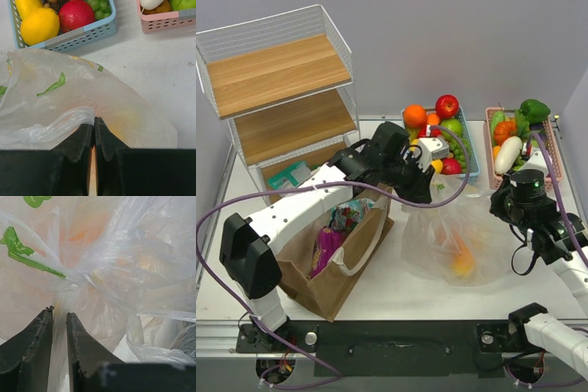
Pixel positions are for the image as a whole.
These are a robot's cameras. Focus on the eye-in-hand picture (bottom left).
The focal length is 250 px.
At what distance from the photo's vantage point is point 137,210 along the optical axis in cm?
15.7

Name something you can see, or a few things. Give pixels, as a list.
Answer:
- bag (83,234)

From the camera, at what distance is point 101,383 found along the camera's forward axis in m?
0.032

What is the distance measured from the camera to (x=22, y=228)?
0.147m

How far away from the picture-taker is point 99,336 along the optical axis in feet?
0.557

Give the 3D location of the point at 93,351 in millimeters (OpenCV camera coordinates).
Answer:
(-2, 20, 87)

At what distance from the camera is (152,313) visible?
0.600ft

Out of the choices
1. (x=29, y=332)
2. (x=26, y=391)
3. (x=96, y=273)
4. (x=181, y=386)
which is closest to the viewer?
(x=181, y=386)

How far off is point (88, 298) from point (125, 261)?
3.3 centimetres

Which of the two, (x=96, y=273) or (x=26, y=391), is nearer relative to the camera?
(x=26, y=391)

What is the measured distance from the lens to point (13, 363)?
70 mm

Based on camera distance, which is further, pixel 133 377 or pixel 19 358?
pixel 19 358

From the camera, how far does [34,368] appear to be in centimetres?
8.3

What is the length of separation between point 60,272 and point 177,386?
117 millimetres

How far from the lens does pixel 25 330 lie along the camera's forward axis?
0.343 feet

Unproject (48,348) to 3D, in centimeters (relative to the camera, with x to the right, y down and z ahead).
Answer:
(-2.6, 2.9, 12.6)

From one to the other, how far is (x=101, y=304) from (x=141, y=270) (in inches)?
1.33

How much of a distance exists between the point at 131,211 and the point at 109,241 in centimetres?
2.5
